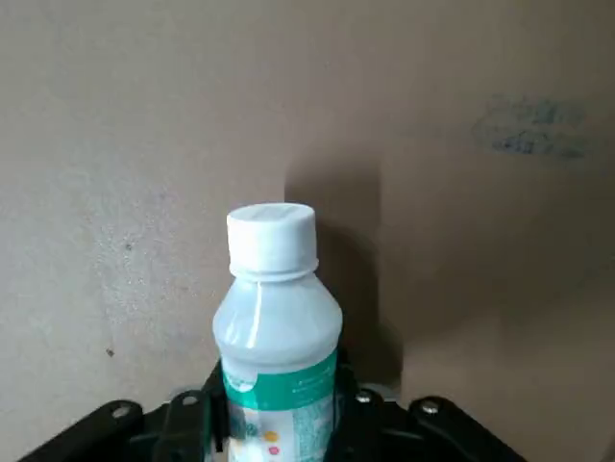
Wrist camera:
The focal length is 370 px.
Quick one: depth of the surface at 499,427, in centimeters?

Around 16.1 cm.

What is the distance between the camera and the disinfectant at 277,322, in centimeters?

Around 11.3 cm.

Find which of the surface at 434,71 and the surface at 130,376 lies farther from the camera.

The surface at 130,376.

Okay, the surface at 511,82 versus the surface at 491,316: which one's closer to the camera?

The surface at 511,82.

how far away is the surface at 536,157 from the camera in this shot
In centimeters, please.

Around 12.9 cm.

I'd like the distance from the camera to the surface at 287,76. In centimeters, please.

Around 13.2 cm.

